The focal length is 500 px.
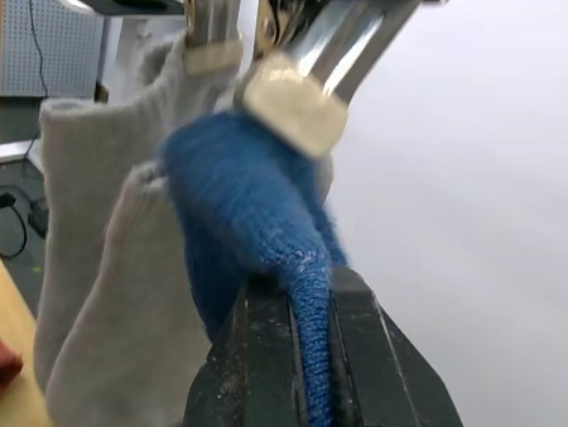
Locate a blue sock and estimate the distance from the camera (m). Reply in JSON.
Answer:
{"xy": [241, 209], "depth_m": 0.086}

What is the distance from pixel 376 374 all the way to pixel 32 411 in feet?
0.741

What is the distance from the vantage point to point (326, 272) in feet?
0.260

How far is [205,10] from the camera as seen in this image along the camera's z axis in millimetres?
146

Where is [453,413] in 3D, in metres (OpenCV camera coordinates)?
(0.022, 0.025, 0.063)

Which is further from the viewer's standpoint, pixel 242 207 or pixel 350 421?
pixel 242 207

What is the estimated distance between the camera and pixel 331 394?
0.223 ft

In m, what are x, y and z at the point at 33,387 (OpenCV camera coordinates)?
(-0.127, 0.088, 0.240)

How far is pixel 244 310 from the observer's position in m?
0.073

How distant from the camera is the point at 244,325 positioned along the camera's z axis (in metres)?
0.071

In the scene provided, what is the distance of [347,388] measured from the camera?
0.065 m

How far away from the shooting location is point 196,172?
0.313 feet

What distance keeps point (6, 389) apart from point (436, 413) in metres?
0.236

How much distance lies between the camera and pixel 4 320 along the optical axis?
0.272m

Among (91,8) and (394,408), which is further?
(91,8)

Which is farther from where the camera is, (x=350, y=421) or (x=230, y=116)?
(x=230, y=116)
